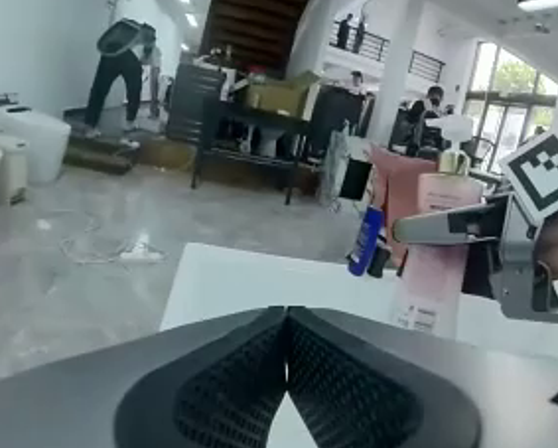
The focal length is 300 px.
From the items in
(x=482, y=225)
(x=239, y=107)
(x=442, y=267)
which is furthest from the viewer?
(x=239, y=107)

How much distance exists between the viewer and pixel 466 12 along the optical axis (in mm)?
2783

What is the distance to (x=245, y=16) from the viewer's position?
3.63m

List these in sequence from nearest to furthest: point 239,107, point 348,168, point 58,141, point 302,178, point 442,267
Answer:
point 442,267, point 58,141, point 239,107, point 348,168, point 302,178

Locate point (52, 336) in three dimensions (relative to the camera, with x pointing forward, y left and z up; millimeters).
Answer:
(951, 822, -450)

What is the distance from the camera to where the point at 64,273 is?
1.26 m

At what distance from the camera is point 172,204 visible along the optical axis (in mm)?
2323

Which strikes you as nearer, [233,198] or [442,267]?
[442,267]

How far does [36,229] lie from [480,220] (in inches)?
77.55

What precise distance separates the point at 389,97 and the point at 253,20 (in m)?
2.38

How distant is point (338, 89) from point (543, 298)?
3495mm

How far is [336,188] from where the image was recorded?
3.06 meters

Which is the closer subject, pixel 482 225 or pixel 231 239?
pixel 482 225

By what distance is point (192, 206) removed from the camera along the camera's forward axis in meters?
2.40

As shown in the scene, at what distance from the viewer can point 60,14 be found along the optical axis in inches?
80.93

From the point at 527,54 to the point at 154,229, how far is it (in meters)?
5.25

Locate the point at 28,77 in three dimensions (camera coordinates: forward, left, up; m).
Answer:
(1.983, 2.274, 1.191)

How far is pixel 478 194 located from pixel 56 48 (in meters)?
3.56

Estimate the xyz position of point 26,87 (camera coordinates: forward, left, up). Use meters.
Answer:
(2.008, 2.294, 1.105)

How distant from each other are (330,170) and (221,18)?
9.628 feet

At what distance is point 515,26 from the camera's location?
2696 millimetres

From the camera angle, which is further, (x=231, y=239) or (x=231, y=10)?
(x=231, y=10)

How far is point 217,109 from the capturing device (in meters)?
2.56
